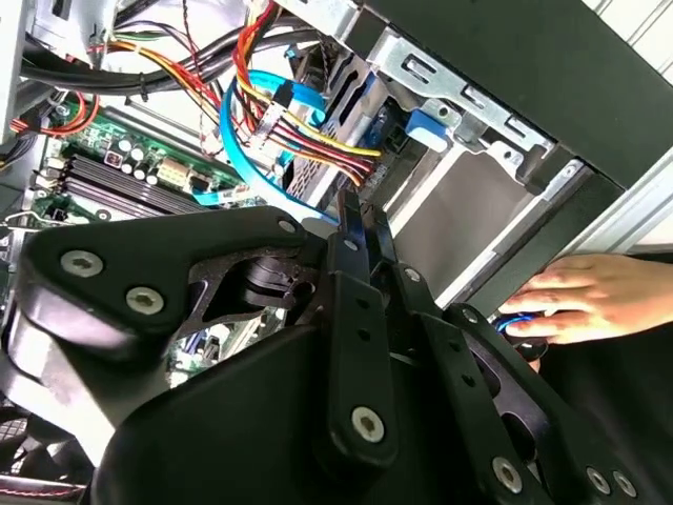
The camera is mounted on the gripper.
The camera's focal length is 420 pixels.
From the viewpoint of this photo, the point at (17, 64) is 5.3 in away.
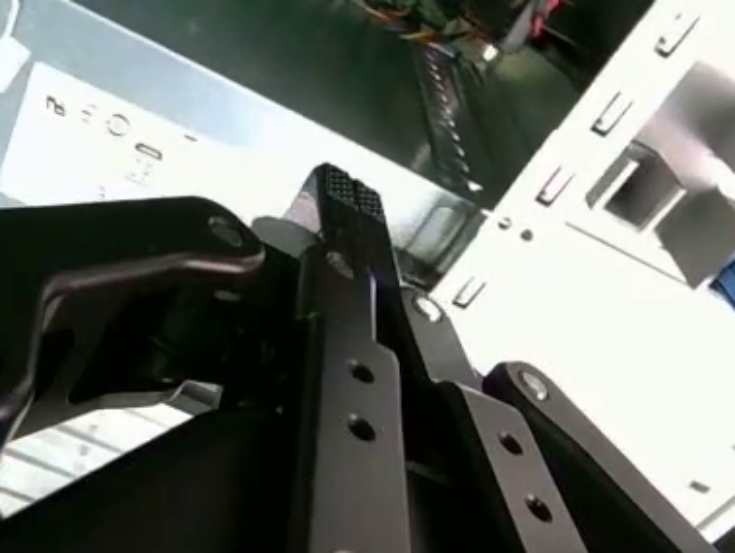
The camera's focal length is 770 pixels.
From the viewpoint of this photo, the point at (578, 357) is 17.9 in away.
